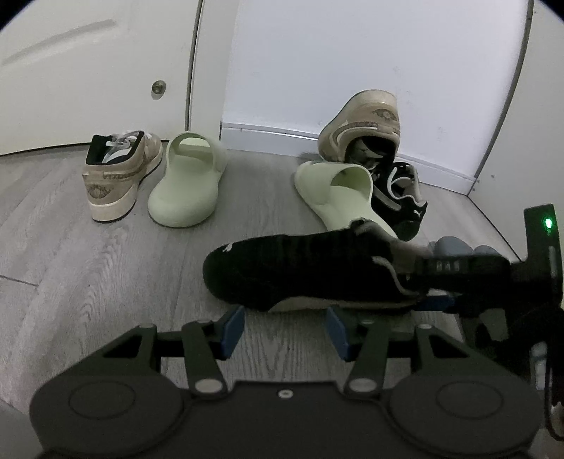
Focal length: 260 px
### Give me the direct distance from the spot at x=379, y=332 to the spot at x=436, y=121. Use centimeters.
Approximately 63.5 centimeters.

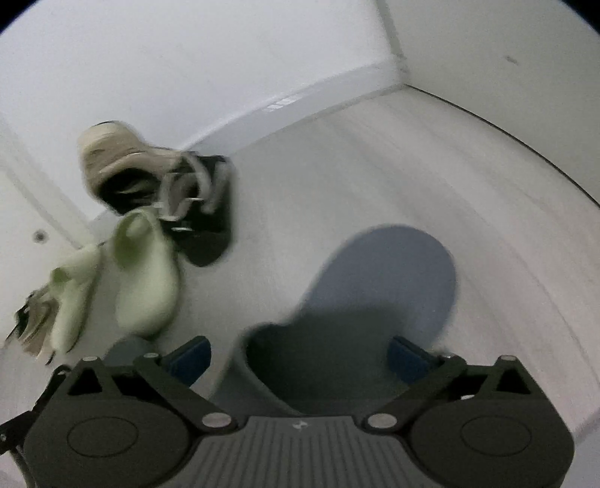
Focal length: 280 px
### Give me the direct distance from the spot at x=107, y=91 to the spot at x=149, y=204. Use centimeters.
Approximately 25.0 centimeters.

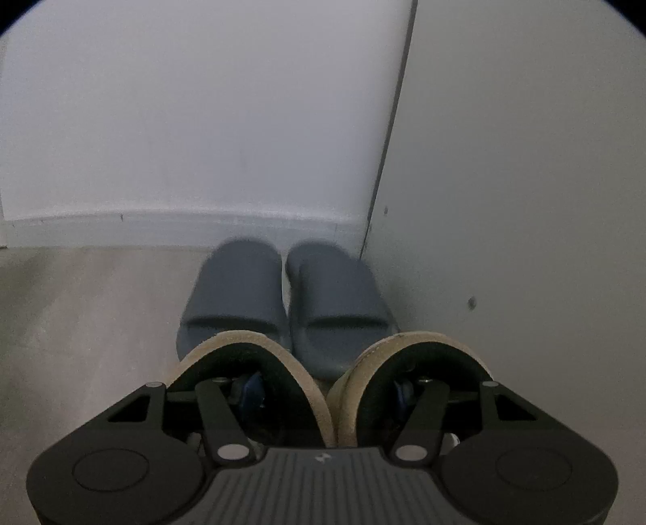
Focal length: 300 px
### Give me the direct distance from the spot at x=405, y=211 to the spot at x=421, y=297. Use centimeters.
Approximately 10.8 centimeters.

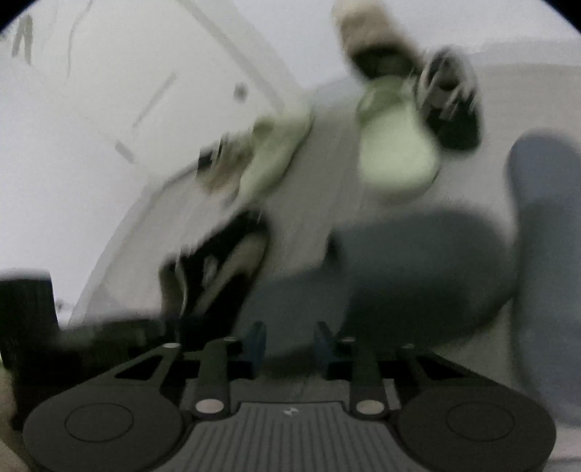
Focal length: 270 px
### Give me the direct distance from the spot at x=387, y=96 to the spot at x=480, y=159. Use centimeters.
Approximately 15.6 centimeters.

